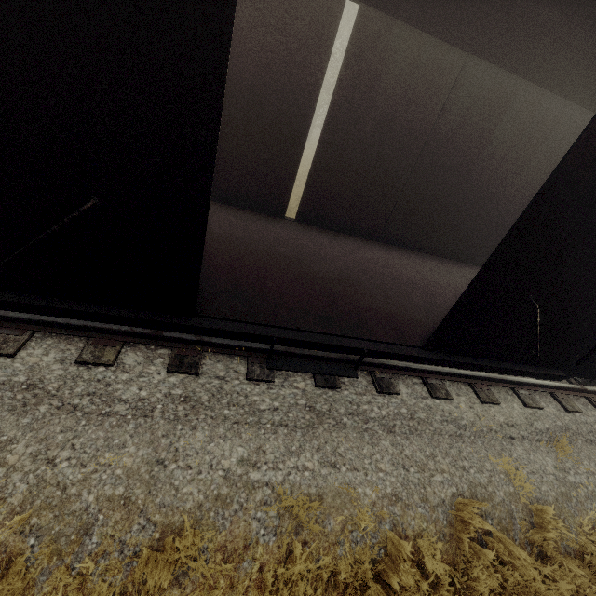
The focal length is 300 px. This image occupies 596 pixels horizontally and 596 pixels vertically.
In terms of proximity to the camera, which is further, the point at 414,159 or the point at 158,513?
the point at 414,159

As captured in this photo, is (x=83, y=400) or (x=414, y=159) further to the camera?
(x=414, y=159)

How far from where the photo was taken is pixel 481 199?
6.27m

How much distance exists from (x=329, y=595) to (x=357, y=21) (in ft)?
23.9

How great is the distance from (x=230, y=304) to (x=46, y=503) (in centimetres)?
244

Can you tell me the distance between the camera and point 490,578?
3.35 meters

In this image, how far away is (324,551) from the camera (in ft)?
10.4

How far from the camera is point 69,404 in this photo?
131 inches

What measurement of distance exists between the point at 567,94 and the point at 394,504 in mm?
7136

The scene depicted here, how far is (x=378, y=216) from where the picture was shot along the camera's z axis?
626 centimetres

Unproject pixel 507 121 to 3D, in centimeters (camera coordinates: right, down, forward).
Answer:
(380, -320, 541)

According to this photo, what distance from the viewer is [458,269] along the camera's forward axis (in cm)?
669

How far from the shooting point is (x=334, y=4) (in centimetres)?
425

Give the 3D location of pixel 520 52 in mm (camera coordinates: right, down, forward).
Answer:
(3322, -3670, 4457)

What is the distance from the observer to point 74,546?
261 centimetres

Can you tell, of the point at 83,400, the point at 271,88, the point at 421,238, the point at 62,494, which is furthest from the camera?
the point at 421,238

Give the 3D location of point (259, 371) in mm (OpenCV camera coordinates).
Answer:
(-555, 1050, 4281)

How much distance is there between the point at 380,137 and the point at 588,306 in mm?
4019

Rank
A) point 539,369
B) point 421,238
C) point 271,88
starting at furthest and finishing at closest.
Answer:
point 421,238, point 271,88, point 539,369

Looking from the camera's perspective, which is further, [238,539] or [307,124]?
[307,124]

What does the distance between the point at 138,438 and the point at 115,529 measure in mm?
808

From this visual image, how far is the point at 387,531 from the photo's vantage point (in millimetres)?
3406

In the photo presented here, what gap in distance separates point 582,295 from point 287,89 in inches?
196
